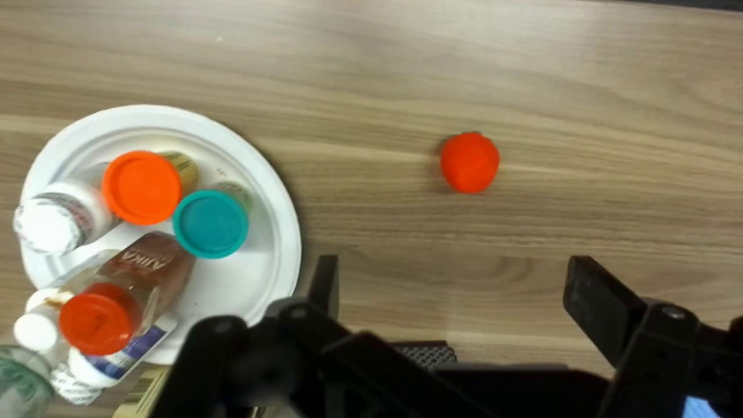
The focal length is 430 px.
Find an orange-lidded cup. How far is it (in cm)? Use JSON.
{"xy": [143, 188], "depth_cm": 29.3}
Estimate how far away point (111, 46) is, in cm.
31.7
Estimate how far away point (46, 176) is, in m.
0.322
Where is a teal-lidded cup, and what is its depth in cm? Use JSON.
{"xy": [210, 224], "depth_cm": 30.1}
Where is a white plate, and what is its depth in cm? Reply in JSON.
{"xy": [289, 232], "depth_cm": 34.1}
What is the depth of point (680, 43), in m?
0.325
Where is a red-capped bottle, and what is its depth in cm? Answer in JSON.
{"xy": [130, 291], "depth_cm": 27.2}
